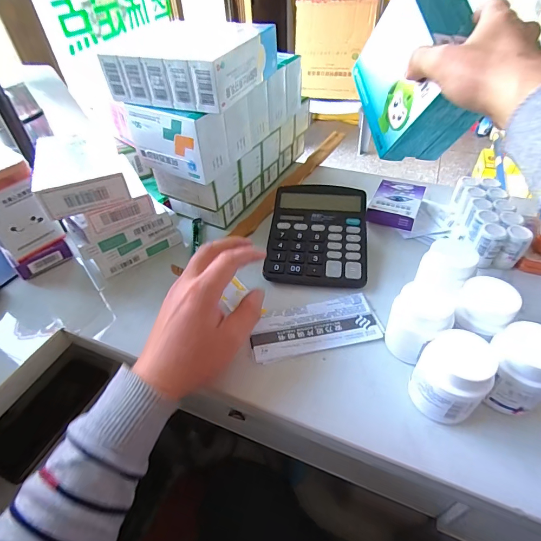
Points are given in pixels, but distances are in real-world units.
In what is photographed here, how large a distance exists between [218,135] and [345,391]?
27.4 centimetres

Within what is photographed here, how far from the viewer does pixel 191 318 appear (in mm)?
269

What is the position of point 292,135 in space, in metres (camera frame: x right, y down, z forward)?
(0.033, -0.206, 0.529)

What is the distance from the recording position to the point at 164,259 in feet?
1.488

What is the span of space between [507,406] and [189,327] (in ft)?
0.845

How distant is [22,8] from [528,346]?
1.283 metres

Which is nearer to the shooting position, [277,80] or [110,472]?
[110,472]

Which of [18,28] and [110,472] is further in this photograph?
[18,28]

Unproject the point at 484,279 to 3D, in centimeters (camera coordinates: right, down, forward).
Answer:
(18.7, 0.8, 30.2)

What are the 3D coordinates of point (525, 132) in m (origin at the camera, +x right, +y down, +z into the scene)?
(0.169, -0.091, 0.229)

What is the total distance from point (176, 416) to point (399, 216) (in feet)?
2.533

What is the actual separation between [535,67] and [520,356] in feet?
0.673

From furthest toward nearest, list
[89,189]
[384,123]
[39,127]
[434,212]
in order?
1. [39,127]
2. [434,212]
3. [384,123]
4. [89,189]

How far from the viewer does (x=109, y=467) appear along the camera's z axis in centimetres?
23.7

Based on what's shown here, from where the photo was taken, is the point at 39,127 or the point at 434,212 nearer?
the point at 434,212

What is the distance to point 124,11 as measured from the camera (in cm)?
124.5

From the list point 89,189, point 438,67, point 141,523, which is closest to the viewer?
point 438,67

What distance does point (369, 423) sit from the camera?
0.940ft

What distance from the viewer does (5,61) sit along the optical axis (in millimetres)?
889

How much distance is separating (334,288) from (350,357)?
83mm

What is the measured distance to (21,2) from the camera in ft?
2.937

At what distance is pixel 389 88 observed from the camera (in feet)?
1.218

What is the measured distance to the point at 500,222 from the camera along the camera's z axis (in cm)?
38.9
